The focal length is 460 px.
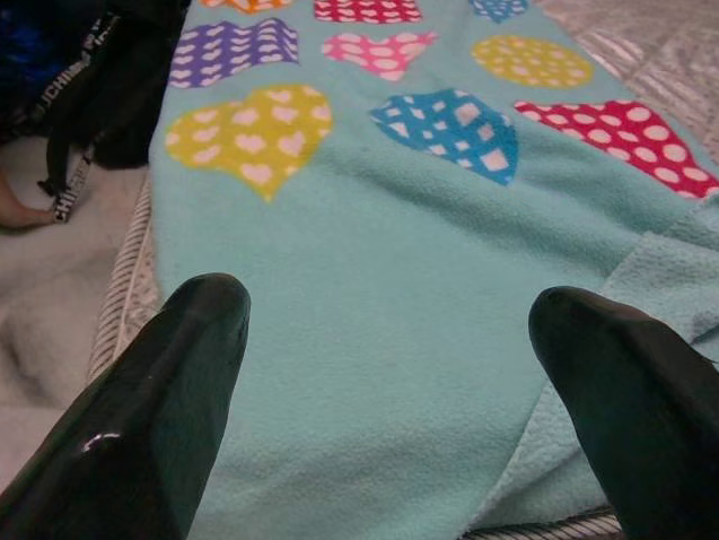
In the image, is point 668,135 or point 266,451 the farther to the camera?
point 668,135

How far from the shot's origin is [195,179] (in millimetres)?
306

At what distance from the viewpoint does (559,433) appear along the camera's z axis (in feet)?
0.69

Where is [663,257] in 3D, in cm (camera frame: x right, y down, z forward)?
(18.1, -0.8, 26.9)

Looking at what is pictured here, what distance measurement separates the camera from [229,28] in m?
0.48

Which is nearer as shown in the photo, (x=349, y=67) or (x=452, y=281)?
(x=452, y=281)

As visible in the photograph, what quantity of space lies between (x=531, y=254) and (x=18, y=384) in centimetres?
73.2

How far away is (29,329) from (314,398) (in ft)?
2.37

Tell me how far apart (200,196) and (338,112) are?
0.436 ft

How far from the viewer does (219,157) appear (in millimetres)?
322

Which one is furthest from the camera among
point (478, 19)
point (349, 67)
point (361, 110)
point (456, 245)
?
point (478, 19)

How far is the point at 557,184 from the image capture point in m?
0.34

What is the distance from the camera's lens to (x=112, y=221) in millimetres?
868

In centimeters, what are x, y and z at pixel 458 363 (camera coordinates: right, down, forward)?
(5.0, 4.6, 22.8)

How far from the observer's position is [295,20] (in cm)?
52.9

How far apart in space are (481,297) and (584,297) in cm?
17.0

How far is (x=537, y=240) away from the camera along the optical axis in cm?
28.7

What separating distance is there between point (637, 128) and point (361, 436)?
1.305 feet

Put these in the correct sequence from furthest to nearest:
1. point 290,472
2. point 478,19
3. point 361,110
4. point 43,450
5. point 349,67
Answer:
point 478,19 → point 349,67 → point 361,110 → point 290,472 → point 43,450

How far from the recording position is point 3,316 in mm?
740

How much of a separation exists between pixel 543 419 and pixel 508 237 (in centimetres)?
12.0

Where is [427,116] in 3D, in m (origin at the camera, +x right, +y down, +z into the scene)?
(0.058, -0.132, 0.393)

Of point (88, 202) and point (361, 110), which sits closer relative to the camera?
point (361, 110)
